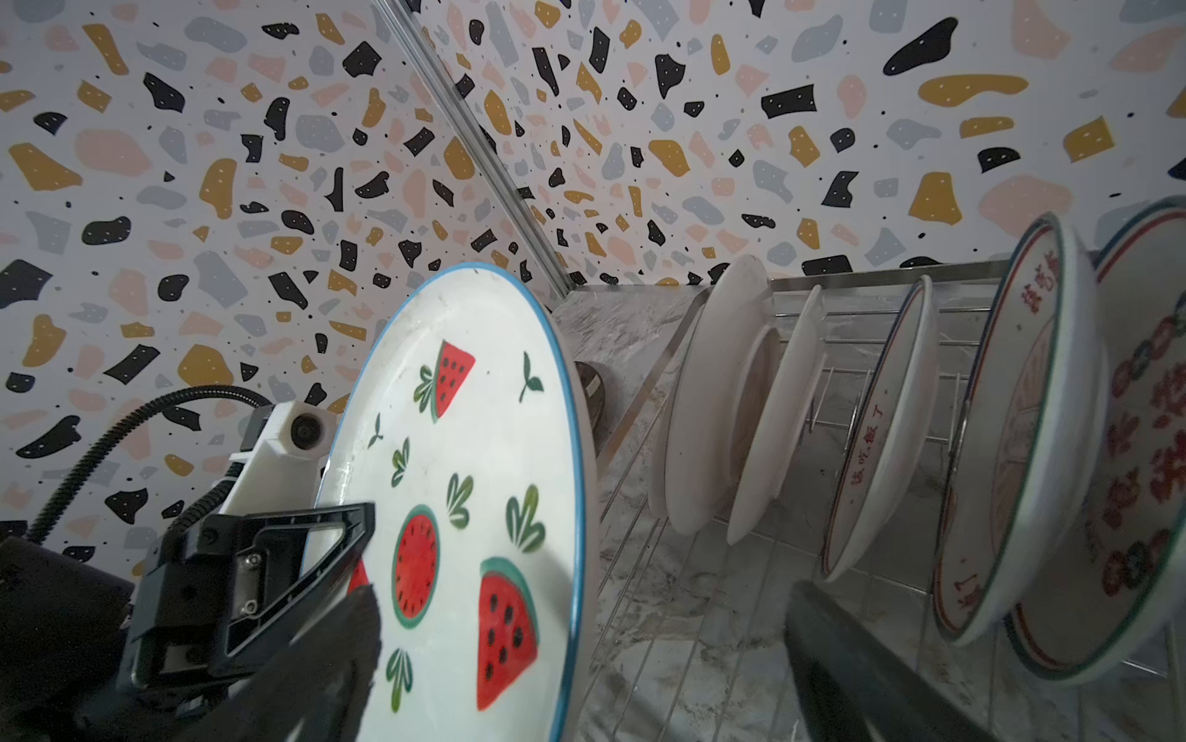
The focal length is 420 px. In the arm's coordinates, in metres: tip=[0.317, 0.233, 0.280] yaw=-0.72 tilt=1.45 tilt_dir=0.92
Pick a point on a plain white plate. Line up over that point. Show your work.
Plain white plate: at (800, 366)
Where the gripper would land: (579, 605)
Error right in the image ≈ 0.093 m
Error up in the image ≈ 0.146 m
Image right, in the arm's axes = (cos(yaw), sin(yaw)) = (cos(-0.72), sin(-0.72)) = (0.752, -0.659)
Image up, in the arm's axes = (-sin(yaw), cos(yaw)) = (0.659, 0.752)
Move = error right × image right + error up × image up = 0.093 × (0.752, -0.659) + 0.146 × (0.659, 0.752) = (0.166, 0.049) m
Target = tip + move = (0.317, 0.233) + (0.166, 0.049) = (0.483, 0.282) m
Distance to move = √(0.166² + 0.049²) = 0.173 m
Lined up to begin with (within 0.02 m)? 0.173 ≥ 0.02, so no
